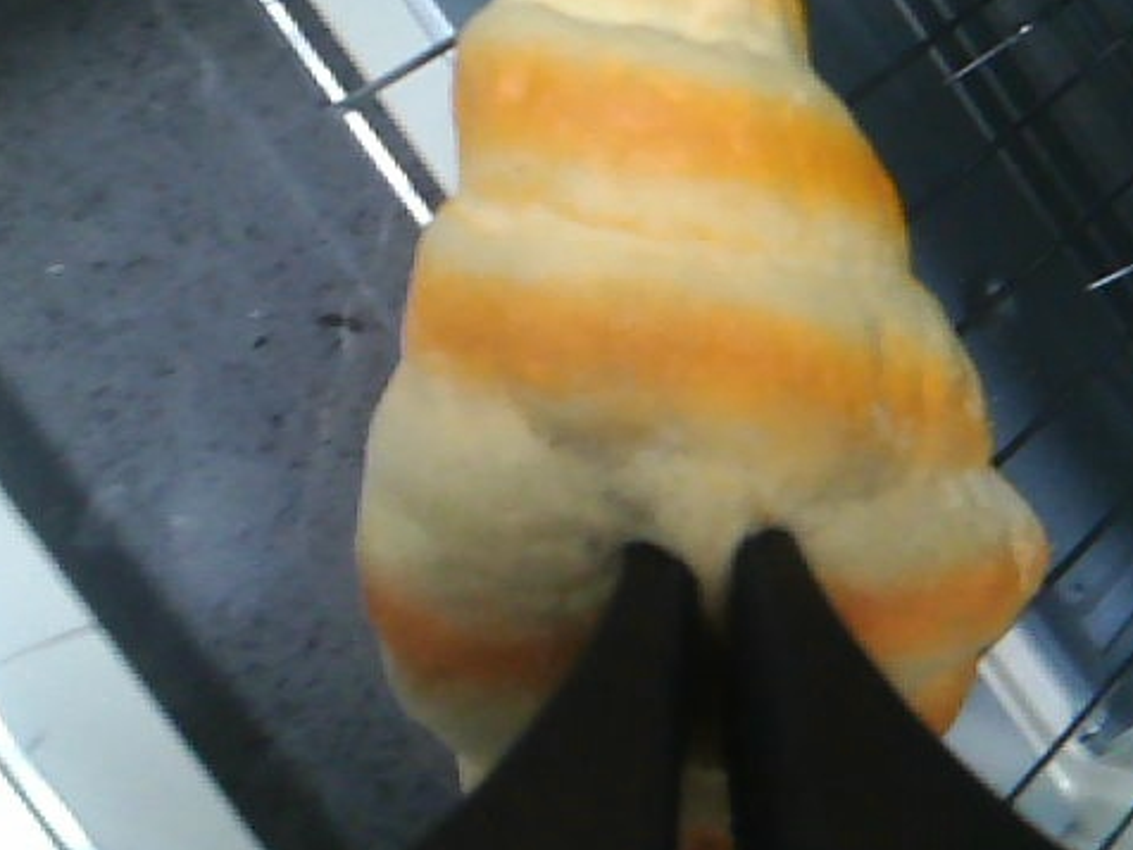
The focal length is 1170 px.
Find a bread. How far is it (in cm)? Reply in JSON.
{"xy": [677, 341], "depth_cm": 11.0}
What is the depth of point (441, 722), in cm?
11.8
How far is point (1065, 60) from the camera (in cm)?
32.2
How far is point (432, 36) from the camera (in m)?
0.228
